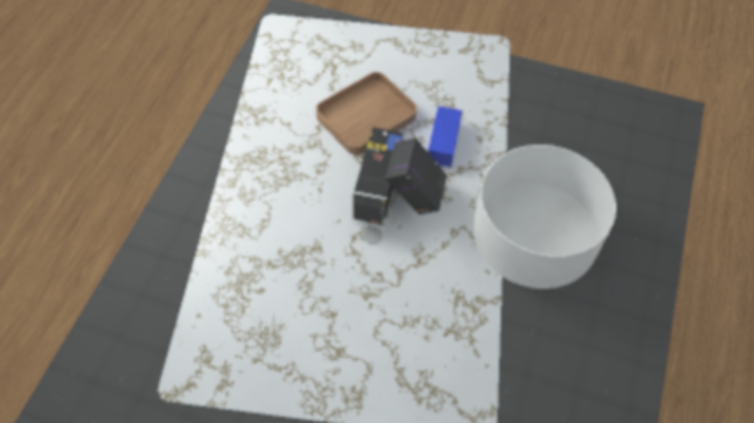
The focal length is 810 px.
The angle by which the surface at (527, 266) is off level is 89°.
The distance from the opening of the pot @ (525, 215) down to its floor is 71 millimetres.
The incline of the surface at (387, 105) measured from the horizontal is 0°.
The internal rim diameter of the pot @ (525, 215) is 143 millimetres.
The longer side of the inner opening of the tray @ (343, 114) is 104 millimetres.
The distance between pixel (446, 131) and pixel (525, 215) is 140 millimetres.
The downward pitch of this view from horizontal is 57°.
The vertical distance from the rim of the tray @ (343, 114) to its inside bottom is 15 millimetres.
